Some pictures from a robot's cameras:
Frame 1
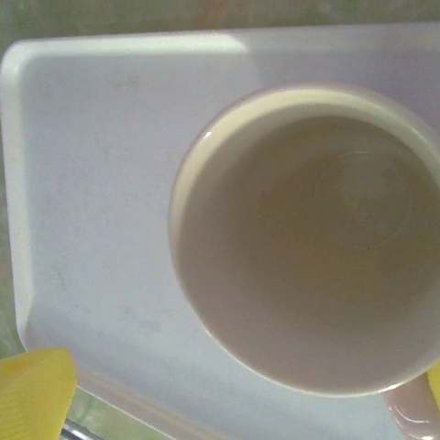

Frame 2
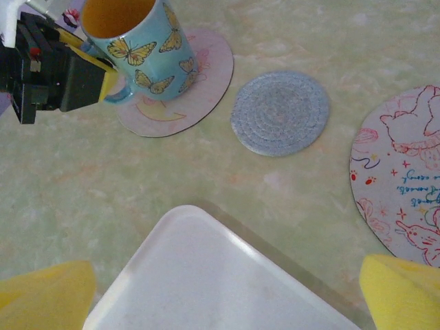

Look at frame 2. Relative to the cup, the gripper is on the right.
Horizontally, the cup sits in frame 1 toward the right.
